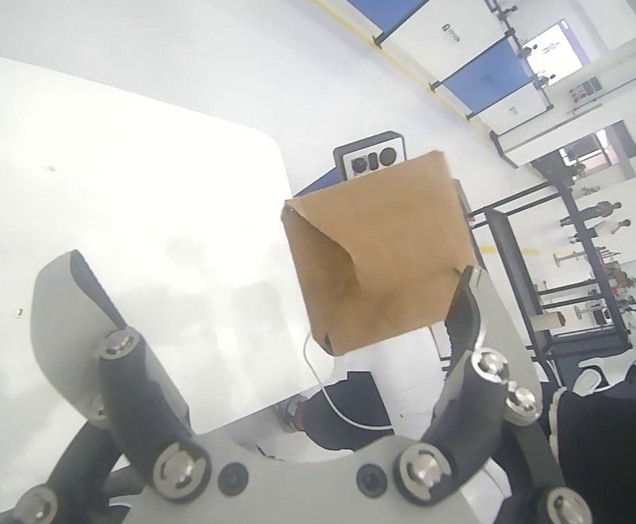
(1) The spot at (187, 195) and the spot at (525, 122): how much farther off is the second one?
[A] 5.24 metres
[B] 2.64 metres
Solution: [A] 5.24 metres
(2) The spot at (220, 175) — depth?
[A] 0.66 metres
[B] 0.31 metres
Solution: [A] 0.66 metres
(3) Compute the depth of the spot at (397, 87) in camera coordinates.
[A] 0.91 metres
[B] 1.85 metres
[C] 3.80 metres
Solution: [C] 3.80 metres
